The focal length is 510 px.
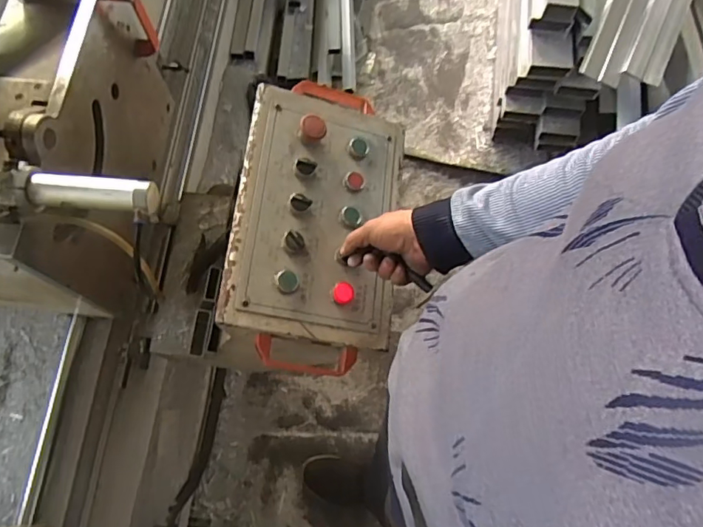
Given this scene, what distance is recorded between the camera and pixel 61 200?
1.868 feet

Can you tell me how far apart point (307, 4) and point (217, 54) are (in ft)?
1.441

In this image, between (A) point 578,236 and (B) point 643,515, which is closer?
(B) point 643,515

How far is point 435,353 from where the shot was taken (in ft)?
1.209

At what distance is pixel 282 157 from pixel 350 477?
35.07 inches

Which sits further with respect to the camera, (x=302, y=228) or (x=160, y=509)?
(x=160, y=509)

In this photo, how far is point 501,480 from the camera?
0.742 feet

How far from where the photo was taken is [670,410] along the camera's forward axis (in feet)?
0.530

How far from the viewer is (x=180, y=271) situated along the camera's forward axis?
3.365 feet

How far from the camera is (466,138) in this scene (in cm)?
158.2

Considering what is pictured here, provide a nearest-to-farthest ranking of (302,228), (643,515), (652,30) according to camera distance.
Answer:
(643,515) < (302,228) < (652,30)

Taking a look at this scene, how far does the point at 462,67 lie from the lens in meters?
1.670

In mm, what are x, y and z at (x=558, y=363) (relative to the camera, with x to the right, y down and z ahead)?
(86, 42, 218)

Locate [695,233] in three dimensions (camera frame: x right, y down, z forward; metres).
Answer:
(0.121, -0.011, 0.186)

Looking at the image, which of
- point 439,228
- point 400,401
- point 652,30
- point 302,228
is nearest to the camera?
point 400,401

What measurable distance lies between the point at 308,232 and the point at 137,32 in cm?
44.6

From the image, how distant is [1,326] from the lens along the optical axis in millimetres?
998

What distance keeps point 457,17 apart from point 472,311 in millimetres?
1656

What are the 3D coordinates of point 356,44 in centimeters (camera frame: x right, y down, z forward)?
(1.5, -71.3, 167.8)

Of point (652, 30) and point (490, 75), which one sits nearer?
point (652, 30)

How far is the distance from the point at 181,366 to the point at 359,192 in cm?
69.9

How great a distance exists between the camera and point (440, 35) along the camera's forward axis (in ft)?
5.577

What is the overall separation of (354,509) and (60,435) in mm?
711
